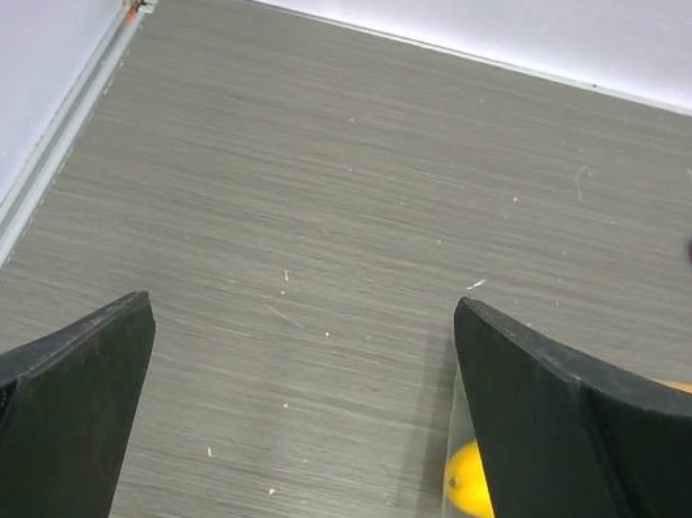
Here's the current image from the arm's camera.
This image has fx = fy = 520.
(1) find the forward offset of the yellow fruit @ column 465, row 484 from the fingertips along the gripper's axis
Answer in centimetres. Digits only.
Solution: 2.1
(2) The yellow fruit @ column 465, row 484 sideways from the fingers: how far, in centimetres? Digits only. Count right as positive.
Solution: 11.4
